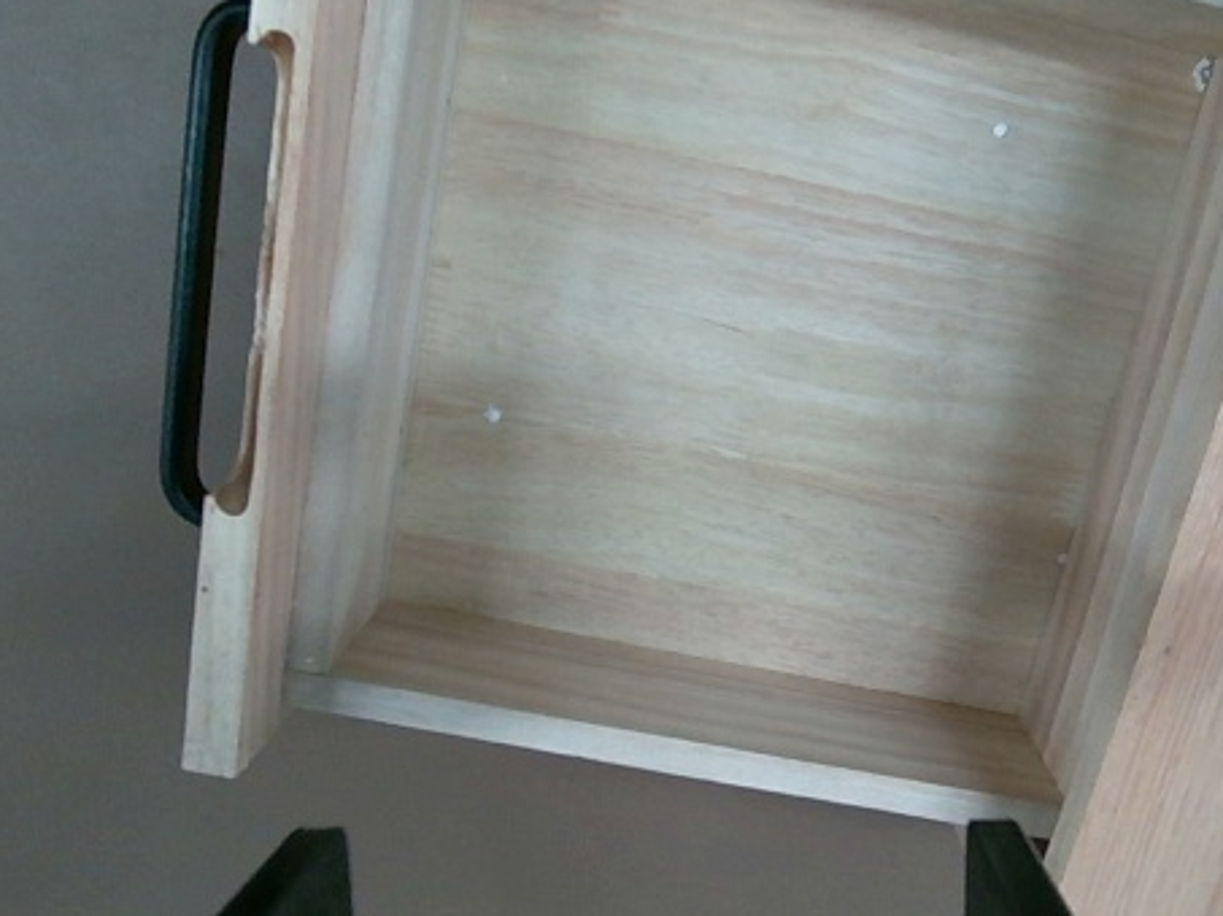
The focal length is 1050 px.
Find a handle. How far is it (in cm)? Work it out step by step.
Pixel: (220, 36)
Edge pixels: (178, 513), (223, 4)
Apparent size = √((223 - 178)² + (513 - 4)²) = 511 px
Real size ≈ 16.0 cm
Depth = focal length · real size / apparent size = 1050 · 16.0 / 511 = 32.9 cm
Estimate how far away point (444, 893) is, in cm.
68.0
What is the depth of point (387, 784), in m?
0.659
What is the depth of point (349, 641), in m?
0.364
